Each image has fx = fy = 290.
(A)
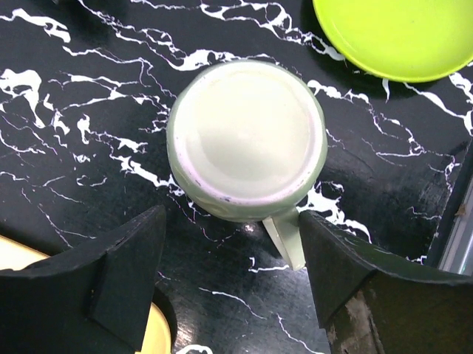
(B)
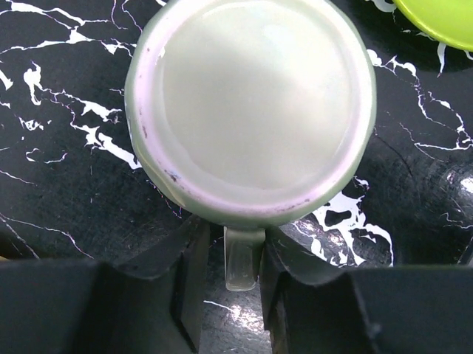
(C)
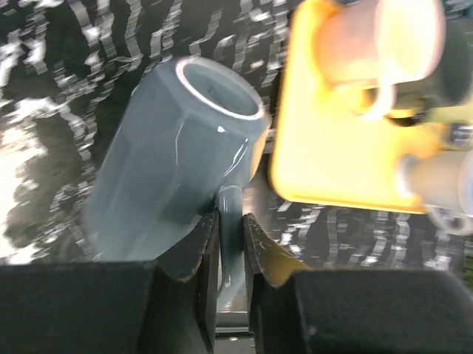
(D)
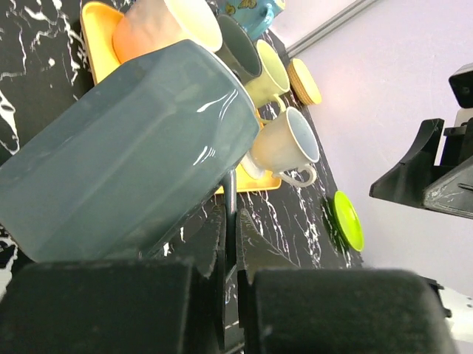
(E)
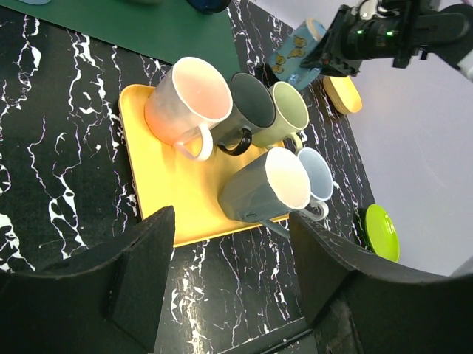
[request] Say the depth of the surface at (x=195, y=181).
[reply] About 40.4 centimeters.
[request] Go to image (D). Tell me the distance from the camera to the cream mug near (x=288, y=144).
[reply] It's roughly 37.7 centimeters from the lens.
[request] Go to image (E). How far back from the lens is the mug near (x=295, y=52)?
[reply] Depth: 56.2 centimeters.
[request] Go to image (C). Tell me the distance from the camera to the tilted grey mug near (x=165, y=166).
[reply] That's 13.1 centimeters.
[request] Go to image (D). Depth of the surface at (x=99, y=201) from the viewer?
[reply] Approximately 11.0 centimeters.
